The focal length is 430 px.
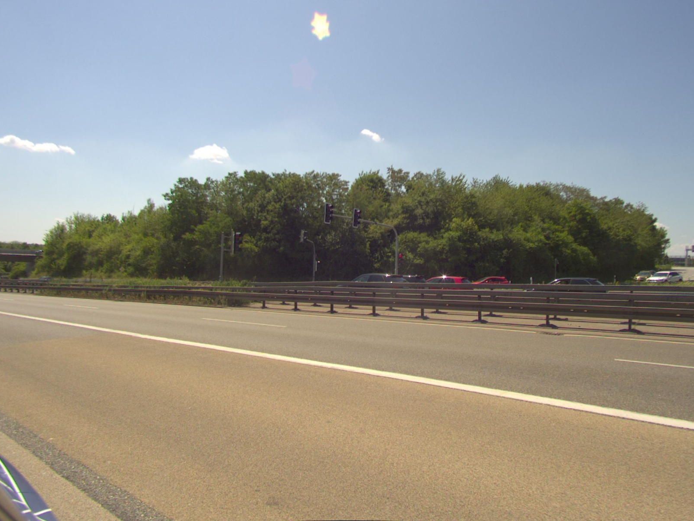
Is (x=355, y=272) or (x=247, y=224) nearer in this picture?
(x=355, y=272)

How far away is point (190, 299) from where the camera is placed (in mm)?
23023

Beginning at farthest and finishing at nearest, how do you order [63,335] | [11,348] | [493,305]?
[493,305] → [63,335] → [11,348]

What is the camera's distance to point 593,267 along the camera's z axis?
59215 mm

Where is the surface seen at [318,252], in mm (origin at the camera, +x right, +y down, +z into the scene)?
(-3670, -1016, 55736)

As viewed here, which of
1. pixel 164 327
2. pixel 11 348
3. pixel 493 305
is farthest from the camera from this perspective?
pixel 493 305

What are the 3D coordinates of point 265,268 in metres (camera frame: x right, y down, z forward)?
(-10.59, 1.06, 56.60)

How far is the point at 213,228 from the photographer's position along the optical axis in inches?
2389

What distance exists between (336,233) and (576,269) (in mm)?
33608

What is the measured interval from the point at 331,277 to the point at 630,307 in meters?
45.3

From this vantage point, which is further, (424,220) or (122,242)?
(122,242)

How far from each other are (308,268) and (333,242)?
17.7 ft

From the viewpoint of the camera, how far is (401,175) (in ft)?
224

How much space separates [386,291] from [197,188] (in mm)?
59312

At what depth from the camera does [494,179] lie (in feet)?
237

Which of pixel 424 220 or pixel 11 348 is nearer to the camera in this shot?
pixel 11 348

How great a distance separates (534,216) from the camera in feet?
212

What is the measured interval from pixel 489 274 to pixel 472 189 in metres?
14.0

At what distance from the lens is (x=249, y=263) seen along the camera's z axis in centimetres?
5608

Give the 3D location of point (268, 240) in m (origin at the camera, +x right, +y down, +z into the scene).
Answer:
(-10.67, -2.63, 59.10)

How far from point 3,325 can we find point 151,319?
404 centimetres

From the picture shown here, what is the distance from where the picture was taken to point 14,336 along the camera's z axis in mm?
10258

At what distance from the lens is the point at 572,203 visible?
209 feet
